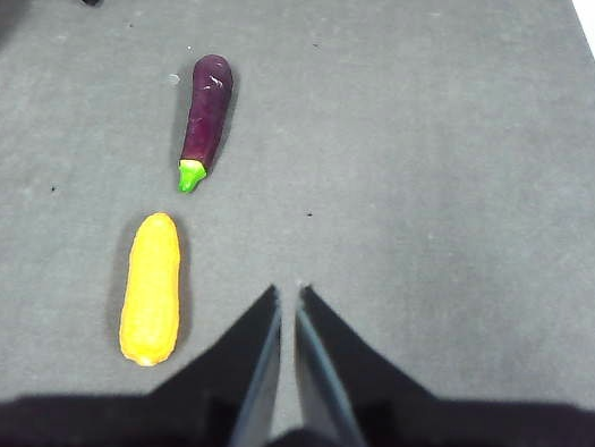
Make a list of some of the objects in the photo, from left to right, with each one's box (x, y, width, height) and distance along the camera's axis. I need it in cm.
yellow corn cob: [119, 213, 61, 153], 39.7 cm
purple eggplant: [179, 54, 54, 139], 53.0 cm

